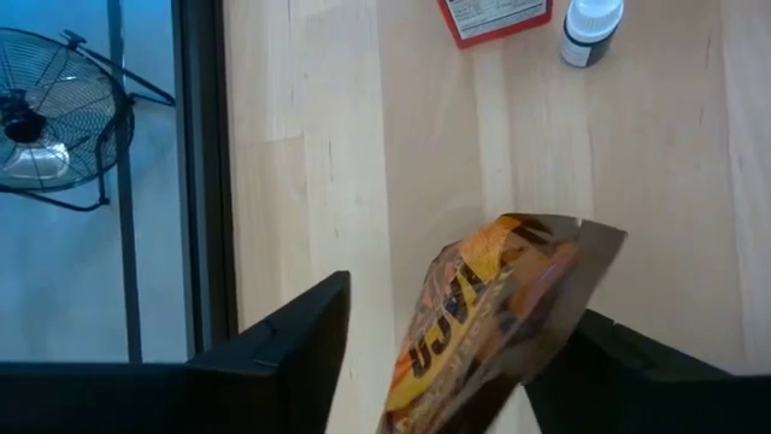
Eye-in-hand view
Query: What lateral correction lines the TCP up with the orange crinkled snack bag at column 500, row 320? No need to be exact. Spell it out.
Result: One centimetre to the right.
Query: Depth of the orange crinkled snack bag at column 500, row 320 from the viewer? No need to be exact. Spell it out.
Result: Eight centimetres.
